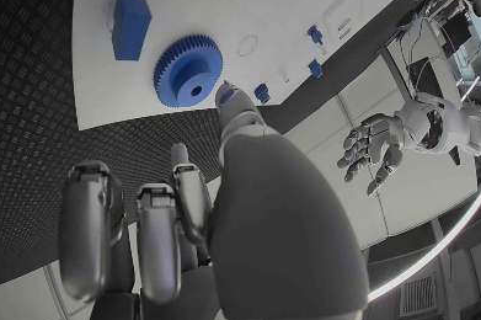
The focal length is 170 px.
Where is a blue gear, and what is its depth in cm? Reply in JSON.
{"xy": [186, 74], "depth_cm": 11.5}
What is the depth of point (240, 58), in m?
0.162
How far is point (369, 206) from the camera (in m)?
1.104
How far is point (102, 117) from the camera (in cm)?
11.8
